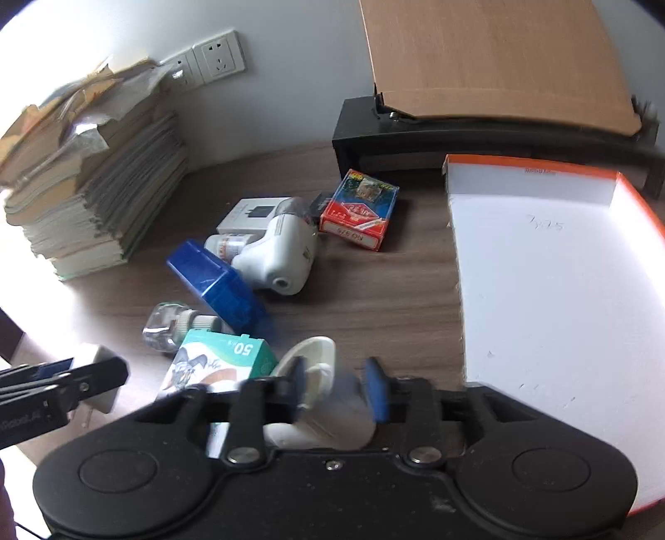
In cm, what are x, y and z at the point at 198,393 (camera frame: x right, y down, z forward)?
(-4.1, 3.1, 8.4)

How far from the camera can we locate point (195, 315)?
0.790 feet

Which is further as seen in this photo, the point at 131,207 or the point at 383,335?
the point at 131,207

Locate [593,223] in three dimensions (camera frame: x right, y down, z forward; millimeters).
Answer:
(286, -74, 246)

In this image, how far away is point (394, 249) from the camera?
282 mm

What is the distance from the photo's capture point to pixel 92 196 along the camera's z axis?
0.299m

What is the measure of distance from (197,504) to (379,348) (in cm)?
18.5

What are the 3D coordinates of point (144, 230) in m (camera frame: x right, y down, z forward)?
(-0.303, -0.096, 0.423)

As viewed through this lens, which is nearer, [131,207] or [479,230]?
[479,230]

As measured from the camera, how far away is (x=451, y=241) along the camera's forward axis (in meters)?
0.273

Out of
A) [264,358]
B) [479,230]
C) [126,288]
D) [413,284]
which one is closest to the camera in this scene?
[264,358]

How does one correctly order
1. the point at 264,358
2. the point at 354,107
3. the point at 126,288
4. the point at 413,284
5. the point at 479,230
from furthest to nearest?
the point at 354,107 → the point at 126,288 → the point at 479,230 → the point at 413,284 → the point at 264,358

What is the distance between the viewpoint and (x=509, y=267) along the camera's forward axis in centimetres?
23.6

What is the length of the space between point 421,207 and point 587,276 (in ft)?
0.616

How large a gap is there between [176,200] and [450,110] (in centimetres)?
45.3

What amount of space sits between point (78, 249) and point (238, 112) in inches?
14.31

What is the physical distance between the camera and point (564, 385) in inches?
6.27

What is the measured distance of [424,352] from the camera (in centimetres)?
20.7

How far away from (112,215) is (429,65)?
0.451 m

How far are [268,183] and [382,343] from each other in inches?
12.37

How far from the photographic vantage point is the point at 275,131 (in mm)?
506

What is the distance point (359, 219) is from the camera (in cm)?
27.9

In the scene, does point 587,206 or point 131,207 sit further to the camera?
point 131,207
